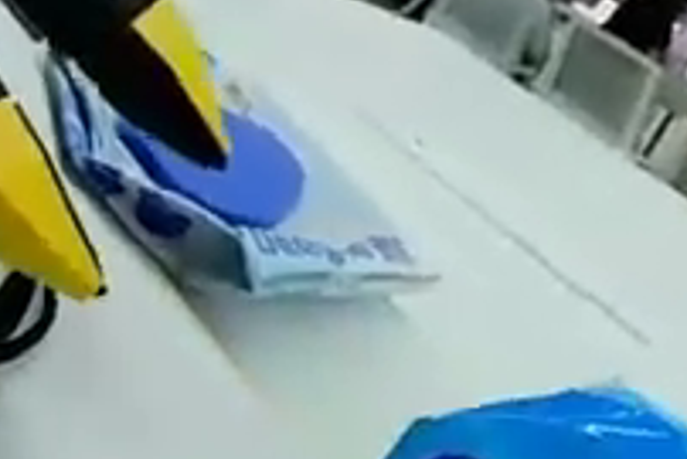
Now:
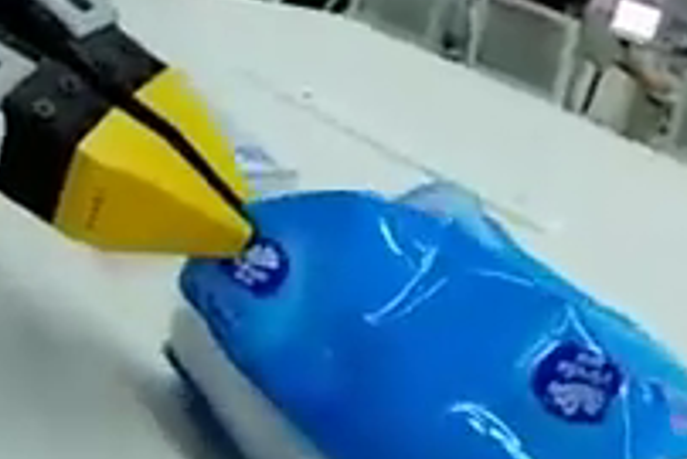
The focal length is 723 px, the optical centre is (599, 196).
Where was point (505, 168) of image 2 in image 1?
[604, 248]
